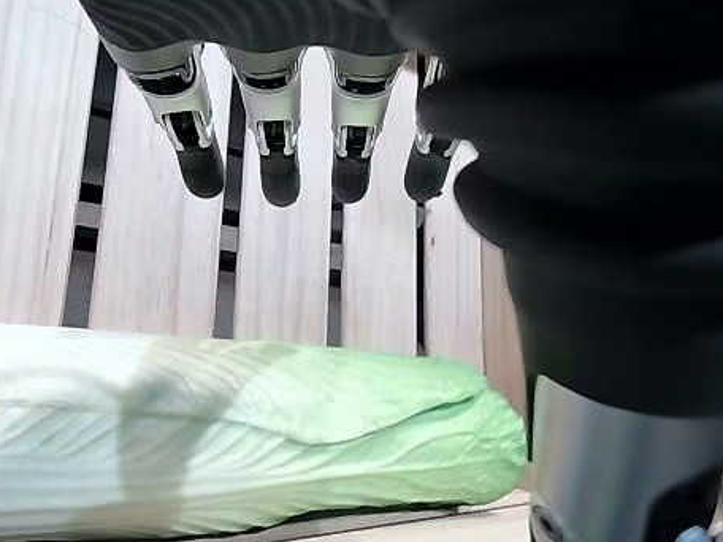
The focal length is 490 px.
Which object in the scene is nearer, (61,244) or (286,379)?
(286,379)

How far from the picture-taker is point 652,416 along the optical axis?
6.4 centimetres

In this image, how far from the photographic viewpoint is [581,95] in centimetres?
4.9

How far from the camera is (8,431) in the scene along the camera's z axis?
139 mm

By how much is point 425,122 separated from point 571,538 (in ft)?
0.224

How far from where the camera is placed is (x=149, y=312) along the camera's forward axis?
0.261 metres

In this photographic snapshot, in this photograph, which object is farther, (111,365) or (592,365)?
(111,365)

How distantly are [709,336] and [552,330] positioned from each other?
0.016 meters

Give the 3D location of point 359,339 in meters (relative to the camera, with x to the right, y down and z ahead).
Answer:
(-0.002, 0.048, 0.339)

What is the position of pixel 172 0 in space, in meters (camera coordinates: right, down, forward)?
(-0.030, -0.042, 0.080)

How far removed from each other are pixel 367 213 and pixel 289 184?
0.605 ft

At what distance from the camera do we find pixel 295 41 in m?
0.091

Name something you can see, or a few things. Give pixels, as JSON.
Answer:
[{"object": "wooden slatted shelf", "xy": [7, 133]}, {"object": "pale green napa cabbage", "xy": [151, 427]}]

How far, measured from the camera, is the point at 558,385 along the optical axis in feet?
0.231

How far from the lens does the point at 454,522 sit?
0.222 meters

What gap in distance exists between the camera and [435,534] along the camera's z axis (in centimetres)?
20.3

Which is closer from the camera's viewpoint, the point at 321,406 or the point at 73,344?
the point at 73,344

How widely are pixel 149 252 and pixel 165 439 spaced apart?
0.135 metres
